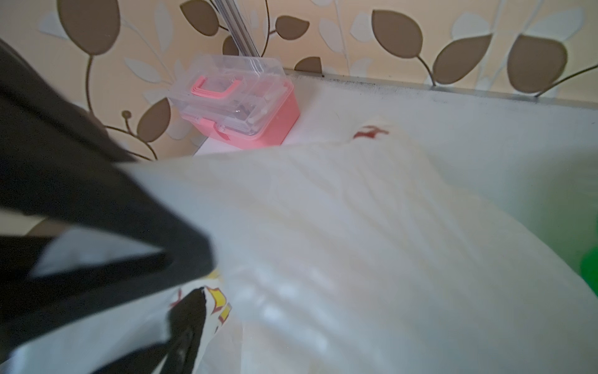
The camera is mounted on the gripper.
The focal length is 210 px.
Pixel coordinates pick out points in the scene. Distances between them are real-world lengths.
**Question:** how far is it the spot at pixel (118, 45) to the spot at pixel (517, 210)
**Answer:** 73.5 cm.

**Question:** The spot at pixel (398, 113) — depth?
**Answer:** 41.0 cm.

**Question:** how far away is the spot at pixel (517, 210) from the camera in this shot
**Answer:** 27.7 cm.

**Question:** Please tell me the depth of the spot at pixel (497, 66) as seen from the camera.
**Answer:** 35.4 cm.

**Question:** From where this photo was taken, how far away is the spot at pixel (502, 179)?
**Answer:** 29.9 cm.

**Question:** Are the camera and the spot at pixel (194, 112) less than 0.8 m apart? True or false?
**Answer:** True.

